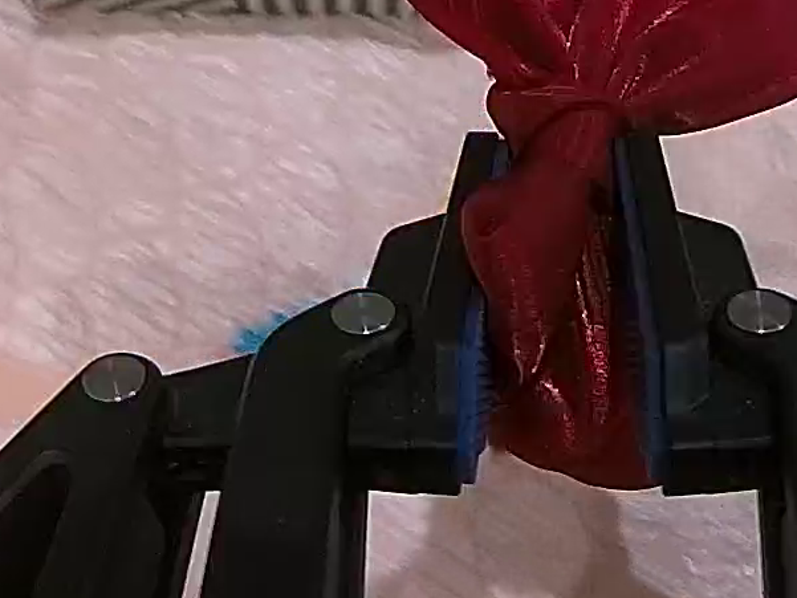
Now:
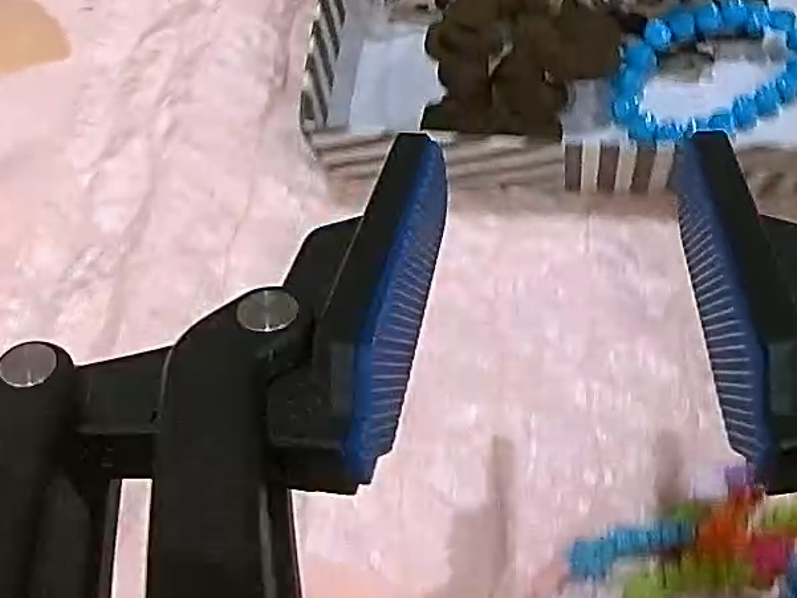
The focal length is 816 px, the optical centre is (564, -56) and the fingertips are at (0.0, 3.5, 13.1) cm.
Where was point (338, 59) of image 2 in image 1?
out of view
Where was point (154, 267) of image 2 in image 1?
out of view
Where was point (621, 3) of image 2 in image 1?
out of view
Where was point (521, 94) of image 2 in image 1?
out of view
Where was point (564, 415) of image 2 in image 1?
[234, 217]
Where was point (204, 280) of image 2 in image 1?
out of view
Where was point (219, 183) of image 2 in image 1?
out of view
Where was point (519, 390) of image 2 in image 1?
[193, 192]
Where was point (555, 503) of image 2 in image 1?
[226, 301]
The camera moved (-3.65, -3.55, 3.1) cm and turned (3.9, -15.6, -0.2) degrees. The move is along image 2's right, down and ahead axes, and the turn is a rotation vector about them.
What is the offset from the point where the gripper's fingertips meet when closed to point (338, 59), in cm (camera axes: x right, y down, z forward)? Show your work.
Match in image 1: out of view, so can't triangulate
Depth ~ 25.4 cm
Right of the camera ~ -7.3 cm
Down from the camera ~ 3.7 cm
From the fingertips = (right, down, depth) - fingertips = (-7.3, 3.7, 25.4) - (0.0, 3.5, 13.1) = (-7.3, 0.2, 12.3) cm
If I closed now, would that point be between the fingertips? no
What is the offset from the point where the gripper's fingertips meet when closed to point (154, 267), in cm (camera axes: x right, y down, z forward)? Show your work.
Match in image 1: out of view, so can't triangulate
Depth ~ 20.4 cm
Right of the camera ~ -12.0 cm
Down from the camera ~ 9.5 cm
From the fingertips = (right, down, depth) - fingertips = (-12.0, 9.5, 20.4) - (0.0, 3.5, 13.1) = (-12.0, 6.0, 7.3) cm
If I closed now, would that point be between the fingertips? no
